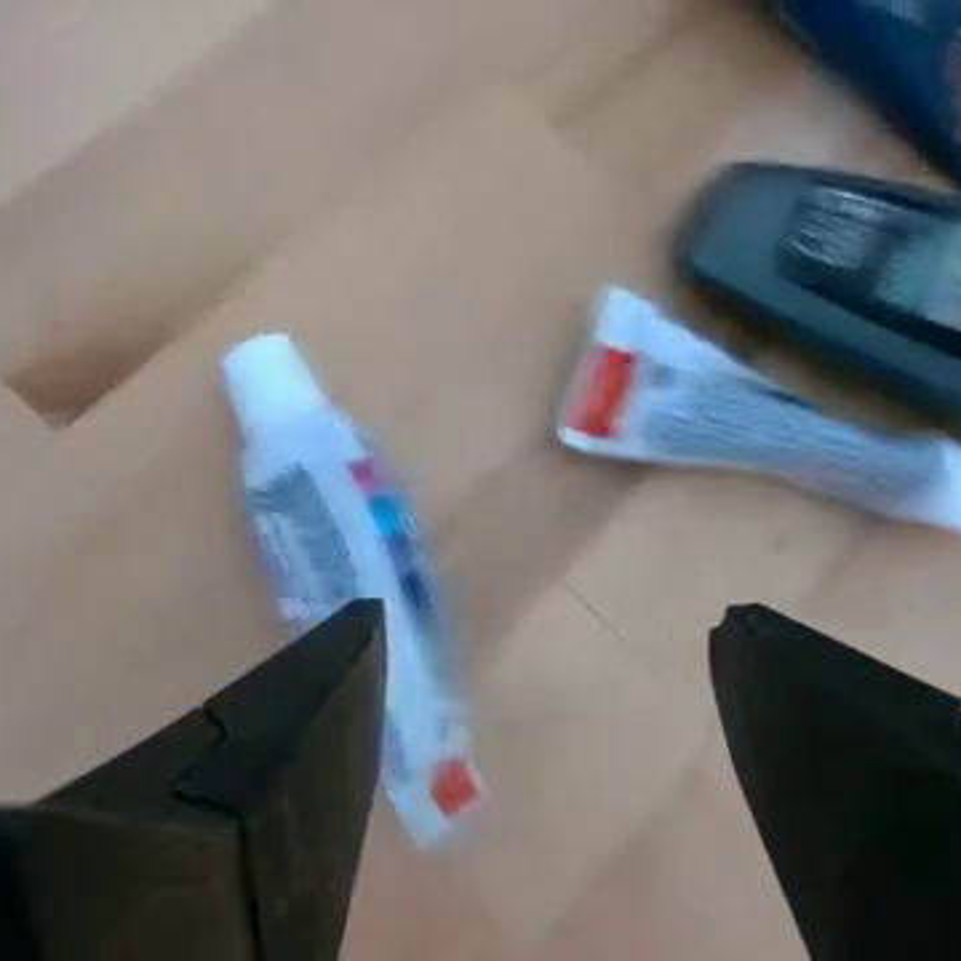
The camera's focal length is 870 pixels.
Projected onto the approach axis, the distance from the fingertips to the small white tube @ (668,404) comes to 7.7 cm.
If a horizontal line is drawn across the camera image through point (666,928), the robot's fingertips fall above it.
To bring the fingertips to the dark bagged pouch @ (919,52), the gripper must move 10.0 cm to the right, 8.2 cm up and 13.6 cm forward.
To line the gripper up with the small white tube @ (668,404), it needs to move 3.1 cm to the right.
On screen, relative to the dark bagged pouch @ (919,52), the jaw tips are lower.
